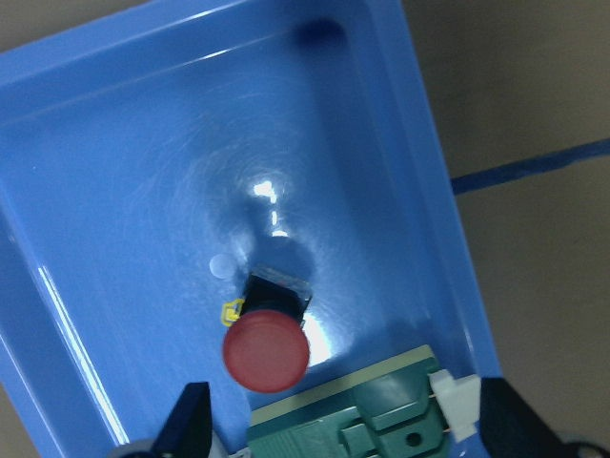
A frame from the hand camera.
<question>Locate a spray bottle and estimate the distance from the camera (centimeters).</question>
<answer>I can't answer that: there isn't a spray bottle in the photo.</answer>
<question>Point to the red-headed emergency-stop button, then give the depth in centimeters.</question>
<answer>[265, 348], 19.1 centimeters</answer>
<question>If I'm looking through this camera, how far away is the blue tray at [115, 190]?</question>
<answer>24.8 centimeters</answer>
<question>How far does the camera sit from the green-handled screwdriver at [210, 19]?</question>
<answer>I can't spot any green-handled screwdriver.</answer>
